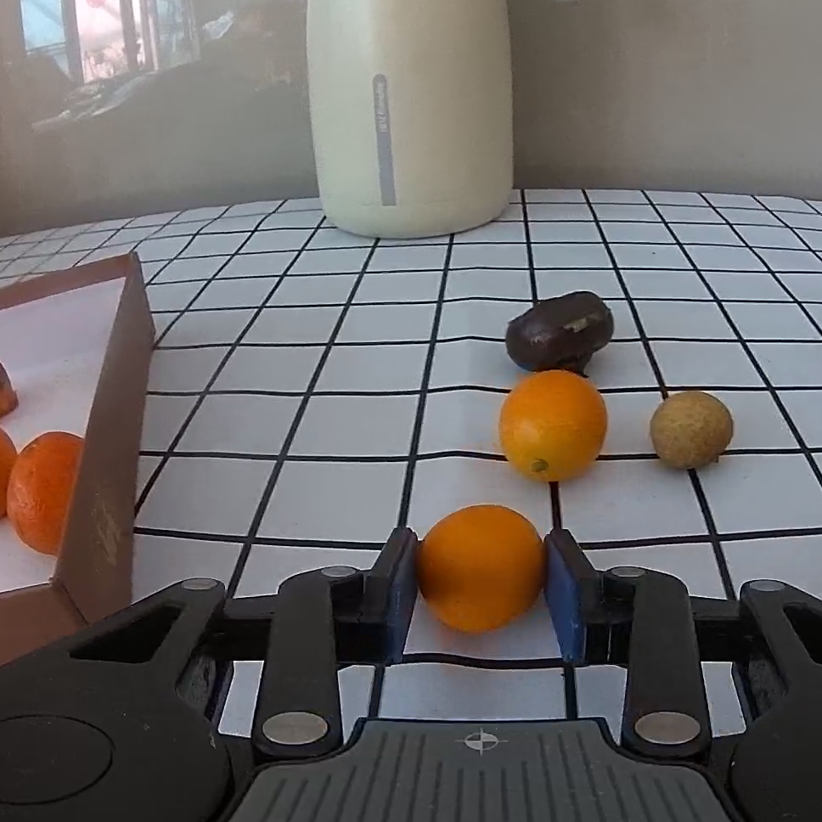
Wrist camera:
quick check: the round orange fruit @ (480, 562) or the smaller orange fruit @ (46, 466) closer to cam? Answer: the round orange fruit
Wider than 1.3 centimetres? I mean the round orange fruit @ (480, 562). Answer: yes
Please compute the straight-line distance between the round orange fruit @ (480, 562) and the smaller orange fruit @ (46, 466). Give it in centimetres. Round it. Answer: about 13 centimetres
